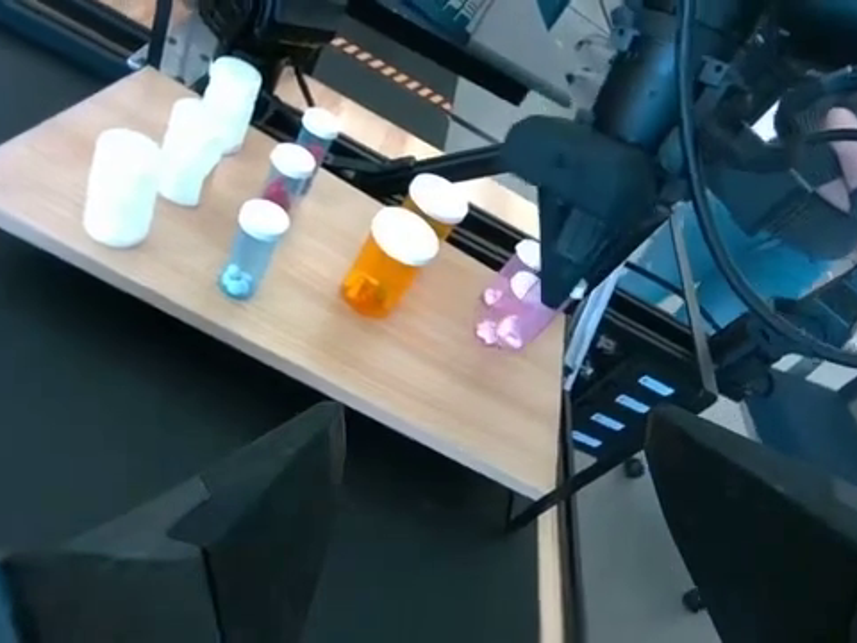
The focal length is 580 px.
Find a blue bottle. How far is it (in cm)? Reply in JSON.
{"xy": [265, 220], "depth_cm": 31.9}
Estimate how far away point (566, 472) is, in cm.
47.3
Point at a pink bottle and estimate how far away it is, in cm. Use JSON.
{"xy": [525, 258], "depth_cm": 43.7}
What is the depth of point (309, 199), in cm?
44.3
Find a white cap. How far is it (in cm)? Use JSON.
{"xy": [407, 240], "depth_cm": 36.8}
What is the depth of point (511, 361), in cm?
44.9
